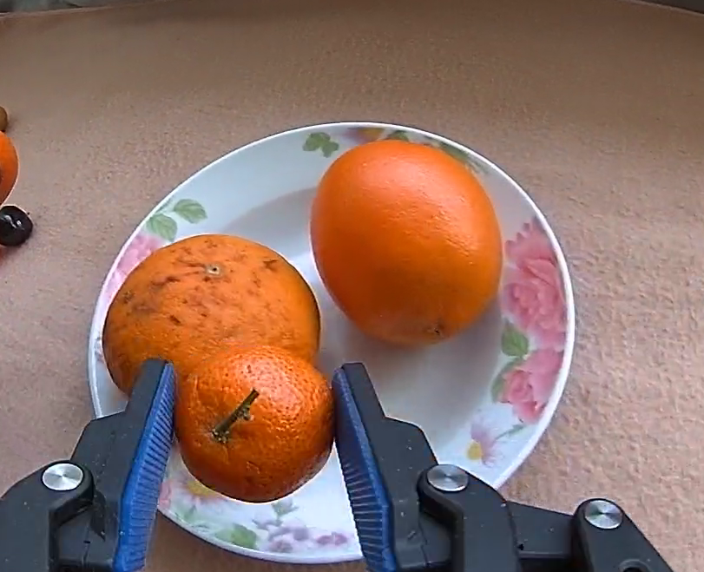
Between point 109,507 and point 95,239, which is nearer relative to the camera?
point 109,507

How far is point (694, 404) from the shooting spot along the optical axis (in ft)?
0.570

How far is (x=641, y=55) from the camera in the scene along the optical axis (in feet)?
0.860

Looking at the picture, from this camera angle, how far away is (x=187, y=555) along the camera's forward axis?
17.2 centimetres

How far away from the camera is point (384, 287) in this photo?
0.542 ft

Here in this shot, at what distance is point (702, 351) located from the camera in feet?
0.602

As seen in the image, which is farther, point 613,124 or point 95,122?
point 95,122

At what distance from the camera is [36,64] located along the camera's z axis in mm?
374

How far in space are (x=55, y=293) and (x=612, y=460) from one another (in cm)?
26.4

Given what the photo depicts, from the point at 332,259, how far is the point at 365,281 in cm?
1.5

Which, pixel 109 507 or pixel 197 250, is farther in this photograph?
pixel 197 250

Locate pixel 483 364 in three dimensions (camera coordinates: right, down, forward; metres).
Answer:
(0.047, 0.027, 0.183)

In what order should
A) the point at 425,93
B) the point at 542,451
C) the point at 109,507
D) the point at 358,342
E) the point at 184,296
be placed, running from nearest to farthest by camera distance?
the point at 109,507 < the point at 184,296 < the point at 542,451 < the point at 358,342 < the point at 425,93

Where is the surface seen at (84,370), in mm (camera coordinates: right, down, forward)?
(-118, 40, 218)

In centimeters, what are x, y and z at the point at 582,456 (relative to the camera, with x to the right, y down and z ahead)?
(8.5, 6.1, 17.3)

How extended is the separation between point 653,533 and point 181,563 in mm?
169

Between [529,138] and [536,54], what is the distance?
6.6 centimetres

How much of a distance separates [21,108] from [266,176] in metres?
0.261

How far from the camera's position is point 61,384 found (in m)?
0.215

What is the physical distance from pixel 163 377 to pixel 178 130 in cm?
22.4

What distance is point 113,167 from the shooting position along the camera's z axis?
288 mm

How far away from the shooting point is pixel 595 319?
0.654 ft

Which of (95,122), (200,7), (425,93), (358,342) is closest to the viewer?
(358,342)
